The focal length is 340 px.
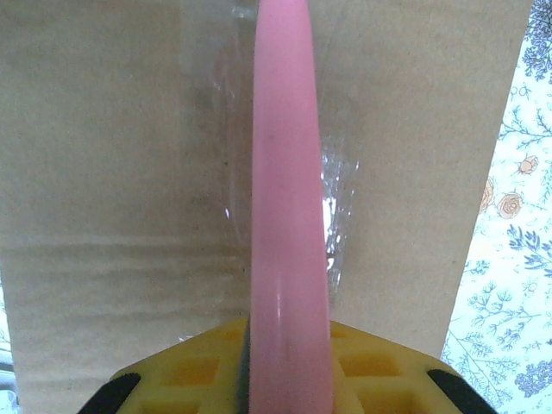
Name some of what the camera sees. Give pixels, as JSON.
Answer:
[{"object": "pink cutter", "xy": [285, 198]}, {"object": "tape", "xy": [335, 216]}]

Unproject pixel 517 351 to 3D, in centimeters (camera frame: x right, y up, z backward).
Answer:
(26.7, -16.2, -37.2)

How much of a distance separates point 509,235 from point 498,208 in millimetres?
34

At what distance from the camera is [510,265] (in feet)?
1.096

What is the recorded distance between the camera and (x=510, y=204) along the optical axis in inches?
12.33

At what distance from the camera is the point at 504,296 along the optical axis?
0.345 meters

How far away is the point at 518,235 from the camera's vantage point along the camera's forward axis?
0.326 m

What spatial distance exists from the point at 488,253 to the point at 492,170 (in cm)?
8.3

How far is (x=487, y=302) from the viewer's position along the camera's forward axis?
343 millimetres

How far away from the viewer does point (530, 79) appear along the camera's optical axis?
0.281 m

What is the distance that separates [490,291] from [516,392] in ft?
0.514

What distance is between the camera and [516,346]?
0.370 metres

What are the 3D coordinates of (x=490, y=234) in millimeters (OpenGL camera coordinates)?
(202, -26, -318)

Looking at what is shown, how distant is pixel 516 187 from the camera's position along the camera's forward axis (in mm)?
309
